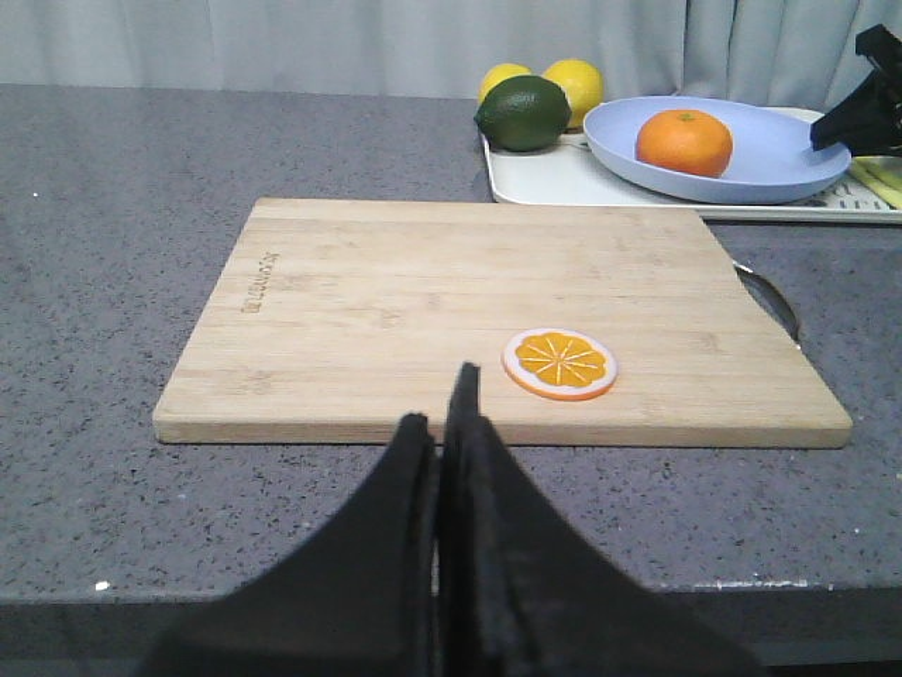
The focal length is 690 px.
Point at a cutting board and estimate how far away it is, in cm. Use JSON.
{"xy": [493, 332], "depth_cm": 38.0}
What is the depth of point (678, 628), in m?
0.063
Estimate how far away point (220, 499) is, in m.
0.297
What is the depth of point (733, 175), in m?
0.621
